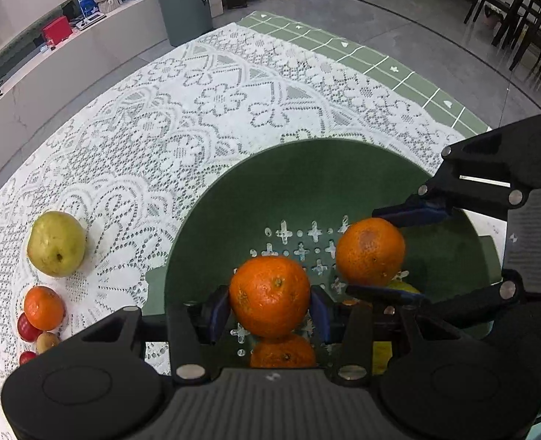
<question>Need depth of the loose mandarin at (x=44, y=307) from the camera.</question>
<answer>17.9 cm from the camera.</answer>
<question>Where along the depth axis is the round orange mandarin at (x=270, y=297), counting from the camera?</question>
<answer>13.5 cm from the camera.</answer>
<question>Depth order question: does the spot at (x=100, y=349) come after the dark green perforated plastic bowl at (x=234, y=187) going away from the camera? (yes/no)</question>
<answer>No</answer>
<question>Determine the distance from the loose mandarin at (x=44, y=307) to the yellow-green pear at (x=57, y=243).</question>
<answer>Just about 6.3 cm.</answer>
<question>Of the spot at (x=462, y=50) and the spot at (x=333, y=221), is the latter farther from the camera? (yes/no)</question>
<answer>No</answer>
